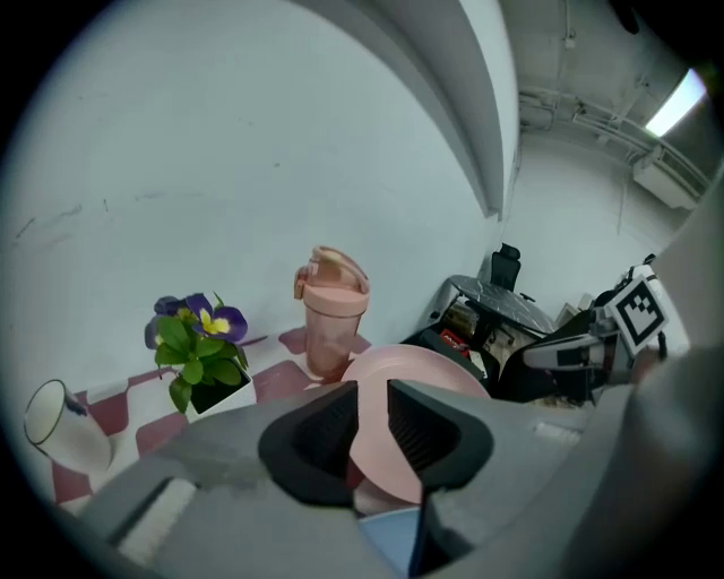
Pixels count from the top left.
Input: If I'm looking through this camera, how far away is the spot at pixel (464, 293), in mm? Tell me briefly.
Output: It's about 830 mm away.
Input: Identify whichever of the spot at pixel (492, 325) and the spot at pixel (285, 377) lies farther from the camera. Tell me briefly.
Output: The spot at pixel (492, 325) is further.
Input: What's the distance to the spot at pixel (484, 285) from the camera position, in mm? Tell me briefly.
Output: I'd estimate 1085 mm.
